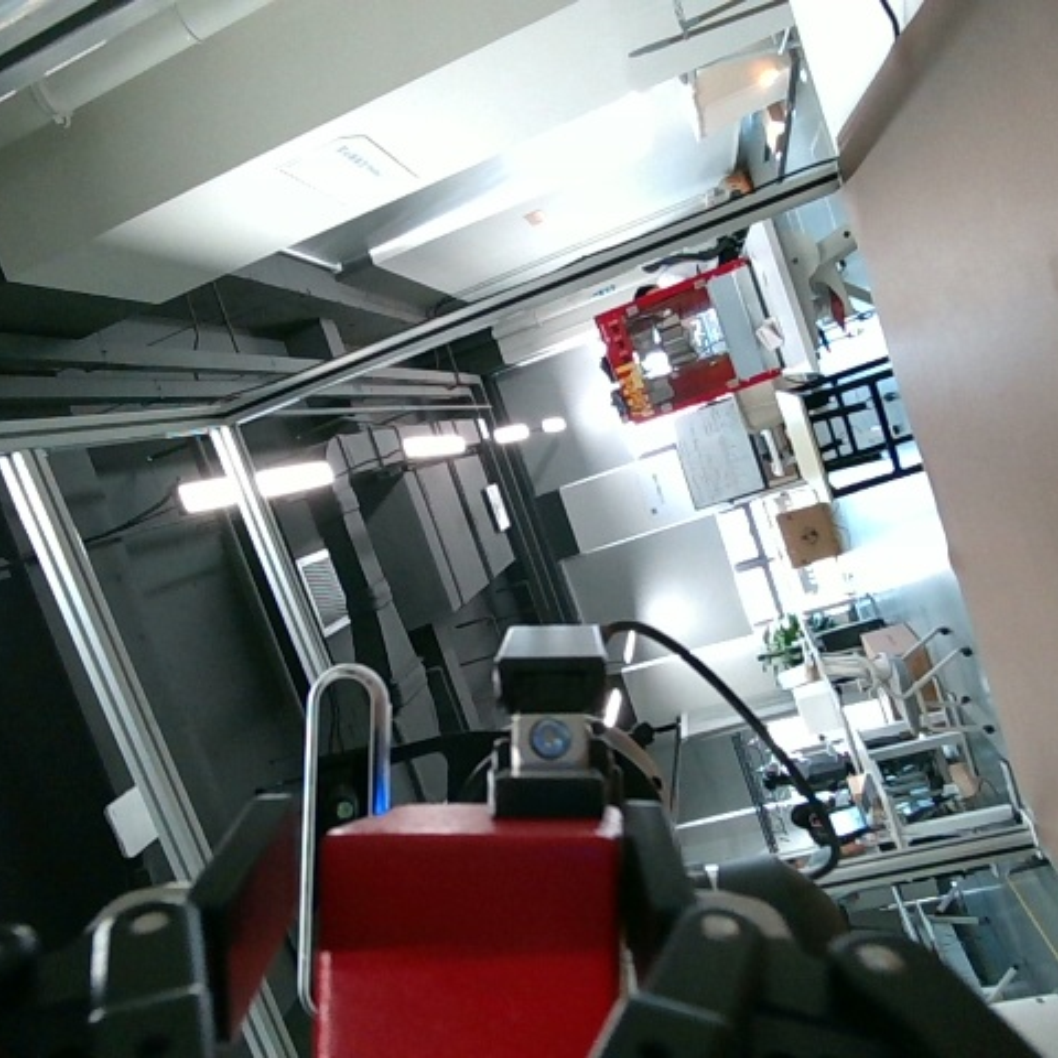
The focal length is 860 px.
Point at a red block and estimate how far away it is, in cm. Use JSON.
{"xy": [472, 924], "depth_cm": 14.3}
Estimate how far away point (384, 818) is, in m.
0.156
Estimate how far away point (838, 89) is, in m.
1.207
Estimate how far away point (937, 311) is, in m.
1.085
